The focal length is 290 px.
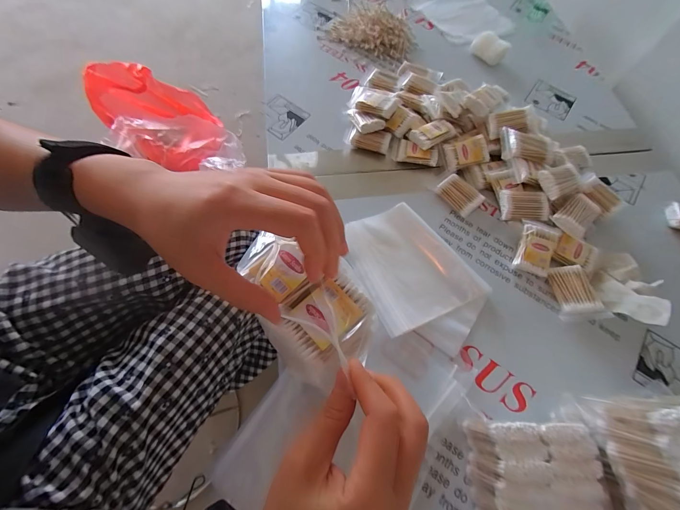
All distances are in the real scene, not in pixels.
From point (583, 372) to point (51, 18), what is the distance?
248.2 cm

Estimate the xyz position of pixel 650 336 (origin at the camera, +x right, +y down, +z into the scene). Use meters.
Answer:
(0.490, 0.128, 0.455)

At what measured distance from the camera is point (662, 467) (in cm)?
25.9

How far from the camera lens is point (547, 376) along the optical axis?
0.462 m

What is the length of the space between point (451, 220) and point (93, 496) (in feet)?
1.884

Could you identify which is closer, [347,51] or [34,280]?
[34,280]

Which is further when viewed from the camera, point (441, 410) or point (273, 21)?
point (273, 21)

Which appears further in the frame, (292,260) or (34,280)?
(34,280)

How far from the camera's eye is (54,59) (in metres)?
1.429

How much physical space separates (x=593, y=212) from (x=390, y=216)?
338mm

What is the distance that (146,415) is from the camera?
0.305 m

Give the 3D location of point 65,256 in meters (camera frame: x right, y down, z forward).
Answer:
(-0.334, 0.002, 0.352)

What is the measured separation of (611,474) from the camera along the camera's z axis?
1.056 feet

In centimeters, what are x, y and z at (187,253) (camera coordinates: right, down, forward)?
(-8.9, -0.1, 17.0)

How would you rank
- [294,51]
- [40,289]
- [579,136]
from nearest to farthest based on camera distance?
[40,289] → [579,136] → [294,51]

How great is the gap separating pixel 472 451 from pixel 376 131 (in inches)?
21.13

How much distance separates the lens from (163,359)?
0.330 m

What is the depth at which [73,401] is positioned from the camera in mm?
303

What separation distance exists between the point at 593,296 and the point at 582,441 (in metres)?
0.224

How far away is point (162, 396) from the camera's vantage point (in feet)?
1.054

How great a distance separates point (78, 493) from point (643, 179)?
3.160 ft

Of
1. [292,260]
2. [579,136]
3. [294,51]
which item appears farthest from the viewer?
[294,51]

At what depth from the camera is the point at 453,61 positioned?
2.362ft
